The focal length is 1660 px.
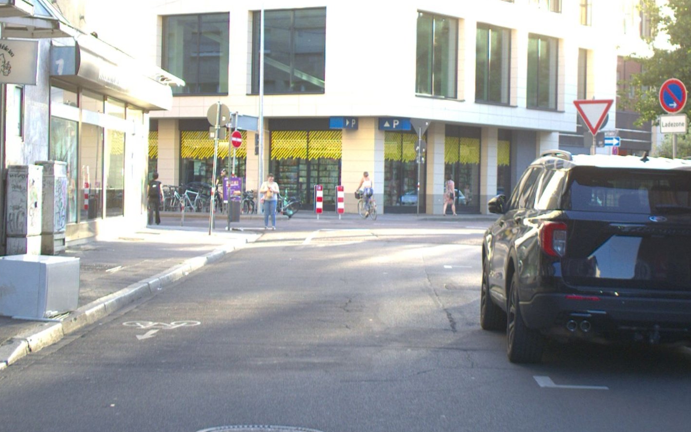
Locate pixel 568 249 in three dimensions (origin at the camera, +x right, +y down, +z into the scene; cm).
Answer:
(172, 26, 1285)

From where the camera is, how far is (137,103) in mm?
38203

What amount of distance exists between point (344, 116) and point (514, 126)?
1205 centimetres

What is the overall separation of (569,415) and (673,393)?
1.82 meters

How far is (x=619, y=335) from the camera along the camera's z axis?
1368cm

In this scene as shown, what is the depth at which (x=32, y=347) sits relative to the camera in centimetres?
1395

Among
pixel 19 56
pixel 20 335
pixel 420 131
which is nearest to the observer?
pixel 20 335

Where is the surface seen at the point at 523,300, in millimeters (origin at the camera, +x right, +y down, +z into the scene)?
(1521, 713, 14209)

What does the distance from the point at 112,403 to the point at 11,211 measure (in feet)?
48.7

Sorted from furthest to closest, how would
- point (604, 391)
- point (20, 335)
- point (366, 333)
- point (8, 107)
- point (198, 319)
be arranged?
point (8, 107) > point (198, 319) > point (366, 333) > point (20, 335) > point (604, 391)

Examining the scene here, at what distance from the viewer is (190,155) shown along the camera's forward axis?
232 ft

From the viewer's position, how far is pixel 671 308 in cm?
1264

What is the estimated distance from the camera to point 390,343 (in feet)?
49.5

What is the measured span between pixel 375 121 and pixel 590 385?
5316cm

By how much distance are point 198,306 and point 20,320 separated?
11.3 ft

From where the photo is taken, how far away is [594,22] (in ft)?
254

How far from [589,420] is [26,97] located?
16934 millimetres

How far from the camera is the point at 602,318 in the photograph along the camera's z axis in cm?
1261

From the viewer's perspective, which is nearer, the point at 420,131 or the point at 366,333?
the point at 366,333

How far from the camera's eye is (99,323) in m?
16.9

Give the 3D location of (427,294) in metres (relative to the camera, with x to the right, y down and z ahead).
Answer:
(1.03, 0.98, 20.82)

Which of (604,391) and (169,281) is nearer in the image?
(604,391)

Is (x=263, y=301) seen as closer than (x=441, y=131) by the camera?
Yes
